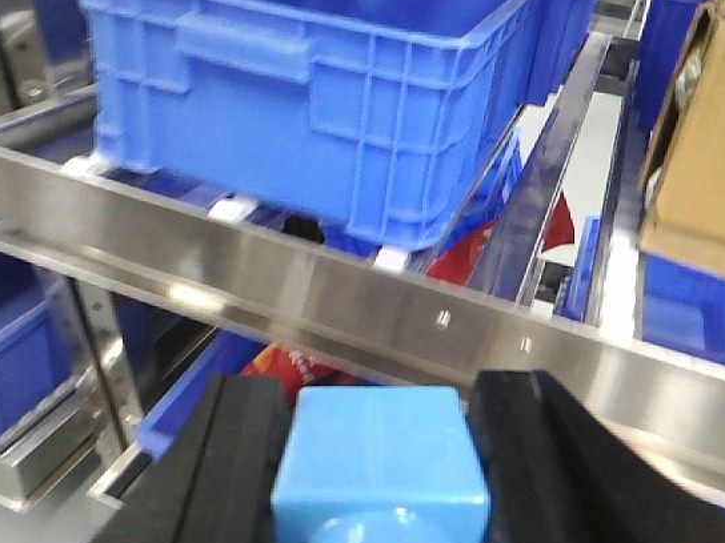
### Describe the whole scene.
A dark two-fingered gripper holds a light blue object in front of a shiny metal rack. A large blue plastic bin sits on the rack, with a brown cardboard-like item at the right edge. Red and blue items are partly visible behind and below the rails.

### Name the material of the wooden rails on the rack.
They're shiny metal, not wood.

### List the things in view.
A dark gripper, a light blue object, a metal rack, a blue plastic bin, a brown cardboard-like item, and some red and blue items.

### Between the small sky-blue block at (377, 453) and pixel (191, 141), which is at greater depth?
Pixel (191, 141).

